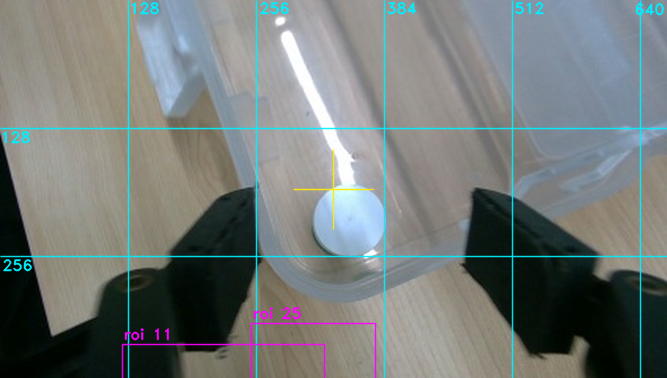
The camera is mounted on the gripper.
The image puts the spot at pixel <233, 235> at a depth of 77 millimeters.
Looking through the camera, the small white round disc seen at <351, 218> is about 189 millimeters away.
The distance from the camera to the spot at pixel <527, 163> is 264 millimeters.
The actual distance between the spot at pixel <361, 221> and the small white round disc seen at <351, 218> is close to 5 millimeters.
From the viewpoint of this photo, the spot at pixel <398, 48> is 276 millimeters away.
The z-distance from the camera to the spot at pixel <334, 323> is 229 millimeters.
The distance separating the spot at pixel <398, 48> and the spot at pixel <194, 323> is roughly 263 millimeters.
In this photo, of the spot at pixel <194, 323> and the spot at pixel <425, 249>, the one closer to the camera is the spot at pixel <194, 323>.
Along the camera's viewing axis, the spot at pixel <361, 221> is 188 millimeters out.
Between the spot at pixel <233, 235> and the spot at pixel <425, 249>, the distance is 192 millimeters.
